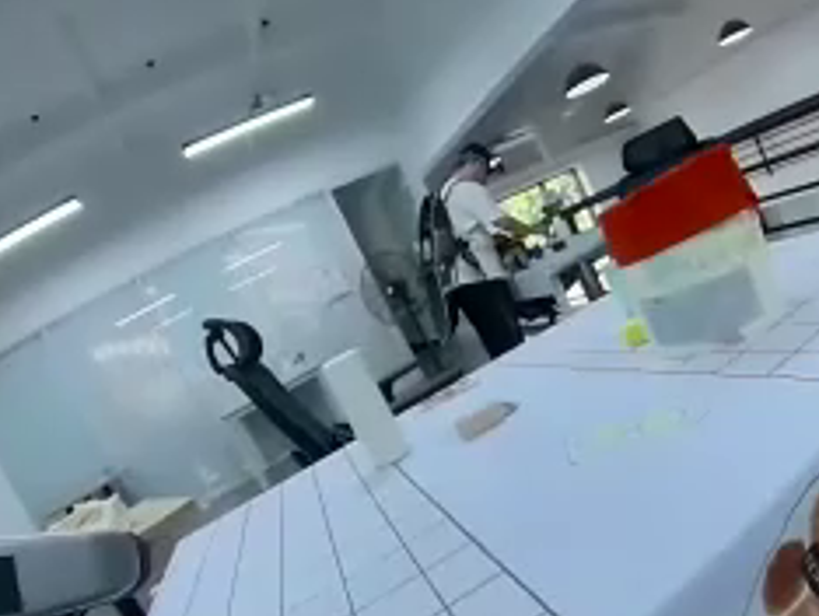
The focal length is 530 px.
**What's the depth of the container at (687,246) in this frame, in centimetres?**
About 54.9 centimetres from the camera.

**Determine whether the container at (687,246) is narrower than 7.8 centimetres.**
no

